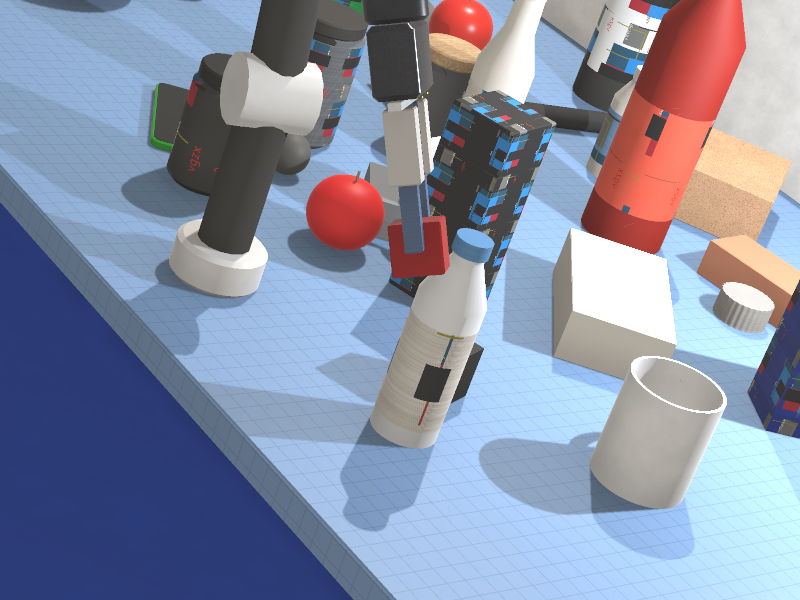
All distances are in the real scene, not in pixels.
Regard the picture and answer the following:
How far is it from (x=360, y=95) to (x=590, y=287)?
483 mm

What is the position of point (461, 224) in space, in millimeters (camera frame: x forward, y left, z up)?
(1795, -54, 66)

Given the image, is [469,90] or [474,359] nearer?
[474,359]

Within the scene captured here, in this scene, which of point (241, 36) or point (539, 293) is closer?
point (539, 293)

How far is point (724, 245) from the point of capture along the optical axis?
6.847 feet

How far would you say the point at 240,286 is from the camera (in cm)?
172.3

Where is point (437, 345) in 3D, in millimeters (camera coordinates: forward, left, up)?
(1565, -29, -35)

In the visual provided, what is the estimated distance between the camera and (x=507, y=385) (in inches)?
69.00

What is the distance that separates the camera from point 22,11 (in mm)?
2136

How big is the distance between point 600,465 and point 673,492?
0.062 m

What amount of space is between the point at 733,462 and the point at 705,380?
0.409 feet

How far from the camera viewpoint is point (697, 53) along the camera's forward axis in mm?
1998

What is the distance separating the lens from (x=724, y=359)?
194.2cm

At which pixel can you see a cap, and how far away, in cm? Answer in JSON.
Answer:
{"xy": [743, 307], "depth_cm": 200.3}

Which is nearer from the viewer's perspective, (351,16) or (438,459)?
(438,459)

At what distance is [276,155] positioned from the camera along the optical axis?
169.0cm

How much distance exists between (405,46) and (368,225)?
0.512 m

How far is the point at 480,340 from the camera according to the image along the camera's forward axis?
1.811m
